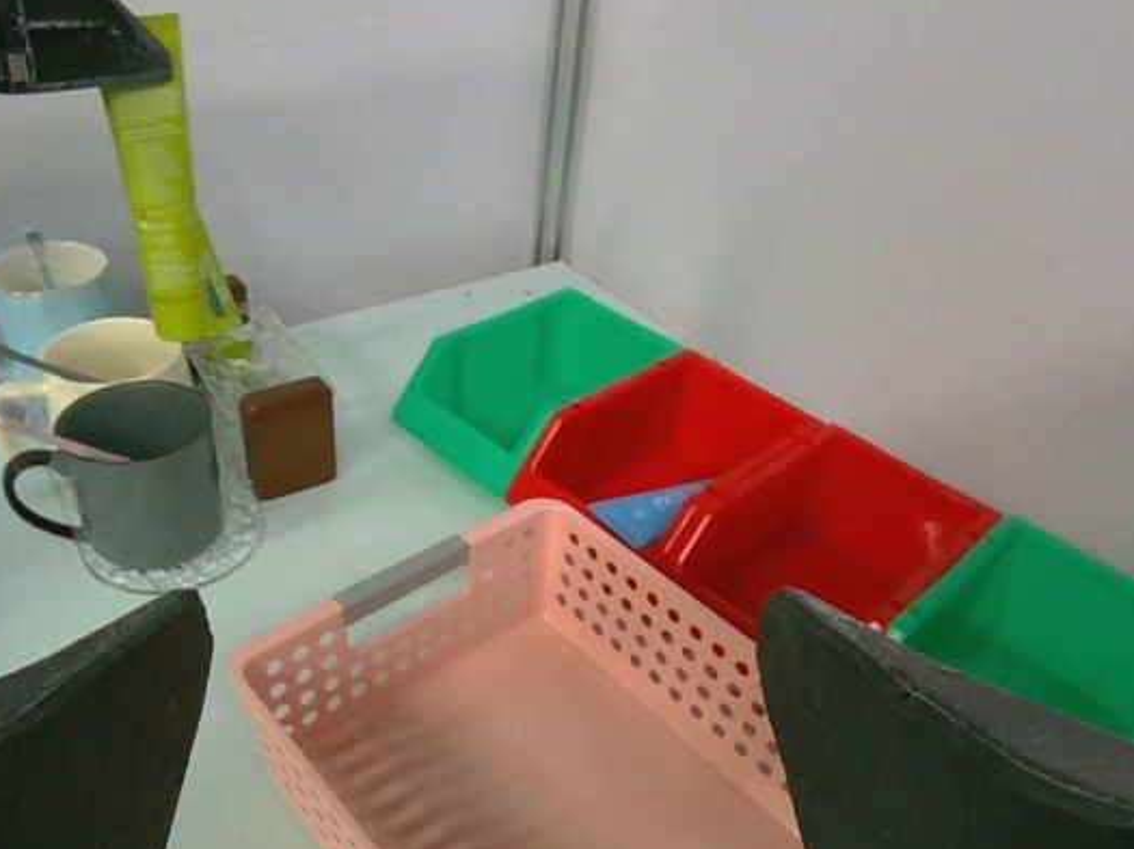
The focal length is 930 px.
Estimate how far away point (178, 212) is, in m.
0.443
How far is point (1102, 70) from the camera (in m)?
0.525
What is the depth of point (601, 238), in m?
0.937
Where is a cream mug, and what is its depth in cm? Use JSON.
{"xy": [109, 346], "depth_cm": 65.6}
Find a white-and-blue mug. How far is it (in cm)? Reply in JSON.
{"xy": [33, 312], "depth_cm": 62.5}
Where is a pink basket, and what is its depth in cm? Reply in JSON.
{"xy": [523, 761], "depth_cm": 48.5}
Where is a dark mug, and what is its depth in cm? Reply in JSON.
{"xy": [147, 502], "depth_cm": 53.9}
